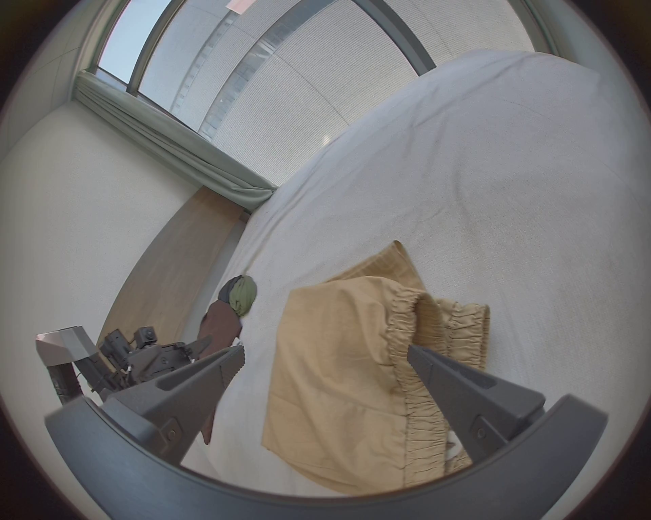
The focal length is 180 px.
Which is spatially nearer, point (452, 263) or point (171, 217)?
point (452, 263)

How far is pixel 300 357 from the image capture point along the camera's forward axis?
20.7 centimetres

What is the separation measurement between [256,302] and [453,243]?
45.6 cm

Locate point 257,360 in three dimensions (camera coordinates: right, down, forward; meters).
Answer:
(-0.135, 0.203, 0.313)

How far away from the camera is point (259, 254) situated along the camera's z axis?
0.625 meters

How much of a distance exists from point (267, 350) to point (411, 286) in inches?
11.22

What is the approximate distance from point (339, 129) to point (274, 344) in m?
1.295

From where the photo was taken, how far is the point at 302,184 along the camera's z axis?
0.735 meters

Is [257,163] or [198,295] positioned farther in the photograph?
[257,163]

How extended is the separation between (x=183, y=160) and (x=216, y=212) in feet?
1.510

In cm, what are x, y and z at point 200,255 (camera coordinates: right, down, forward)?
(-77.7, -2.9, 96.6)

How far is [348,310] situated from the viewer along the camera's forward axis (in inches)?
7.30

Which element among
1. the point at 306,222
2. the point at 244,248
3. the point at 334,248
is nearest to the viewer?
the point at 334,248

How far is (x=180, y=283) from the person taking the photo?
807 mm

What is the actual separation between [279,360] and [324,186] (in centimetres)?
49.2

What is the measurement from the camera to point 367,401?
13.5cm

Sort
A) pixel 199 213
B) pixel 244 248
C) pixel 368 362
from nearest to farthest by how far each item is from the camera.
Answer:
pixel 368 362 → pixel 244 248 → pixel 199 213

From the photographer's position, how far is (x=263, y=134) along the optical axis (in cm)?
101.5

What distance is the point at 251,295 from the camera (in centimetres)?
47.5

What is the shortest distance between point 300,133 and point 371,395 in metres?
1.360

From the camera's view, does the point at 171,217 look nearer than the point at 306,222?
No

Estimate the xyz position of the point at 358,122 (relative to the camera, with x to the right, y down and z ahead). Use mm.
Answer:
(174, -697, 740)

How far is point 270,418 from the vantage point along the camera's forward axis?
6.88 inches
